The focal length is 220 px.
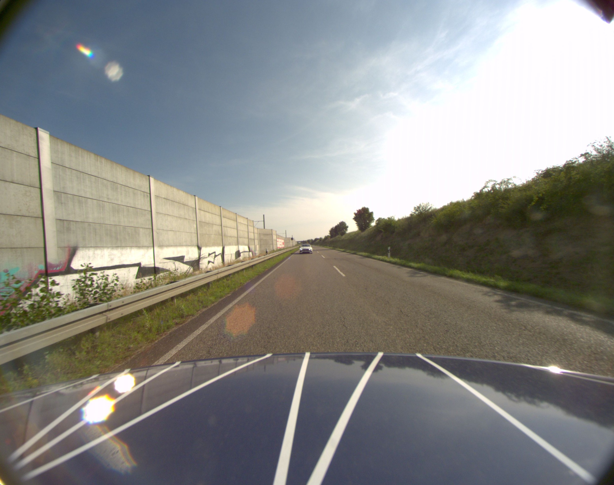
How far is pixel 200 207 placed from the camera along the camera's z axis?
18.1 m

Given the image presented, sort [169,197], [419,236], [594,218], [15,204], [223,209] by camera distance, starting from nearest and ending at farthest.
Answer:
1. [15,204]
2. [594,218]
3. [169,197]
4. [419,236]
5. [223,209]

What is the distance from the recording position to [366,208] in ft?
173

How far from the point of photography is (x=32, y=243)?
6979 millimetres

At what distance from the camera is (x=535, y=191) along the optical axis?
1135 centimetres

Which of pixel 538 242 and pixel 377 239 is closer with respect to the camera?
pixel 538 242

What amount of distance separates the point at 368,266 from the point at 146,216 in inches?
514

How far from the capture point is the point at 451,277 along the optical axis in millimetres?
8472

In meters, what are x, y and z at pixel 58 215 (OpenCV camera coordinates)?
(-9.00, -1.06, 7.78)

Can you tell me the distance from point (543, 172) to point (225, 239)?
2584cm

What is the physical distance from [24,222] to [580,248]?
61.6ft

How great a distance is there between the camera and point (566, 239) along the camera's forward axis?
8.50m

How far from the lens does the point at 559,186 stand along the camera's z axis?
31.4 ft

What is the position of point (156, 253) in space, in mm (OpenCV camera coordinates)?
(-8777, 472, 12465)

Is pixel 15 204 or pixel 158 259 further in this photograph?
pixel 158 259

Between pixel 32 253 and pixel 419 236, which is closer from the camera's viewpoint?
pixel 32 253

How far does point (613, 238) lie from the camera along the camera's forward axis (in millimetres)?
7281

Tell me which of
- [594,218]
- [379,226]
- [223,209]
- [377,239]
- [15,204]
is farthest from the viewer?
[379,226]

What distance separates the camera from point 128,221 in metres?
10.7

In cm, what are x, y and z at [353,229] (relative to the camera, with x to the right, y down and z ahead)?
(1467, -482, 6942)

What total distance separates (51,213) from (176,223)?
7139mm

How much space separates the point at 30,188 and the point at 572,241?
19.2 meters

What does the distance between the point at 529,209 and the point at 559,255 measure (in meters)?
4.40
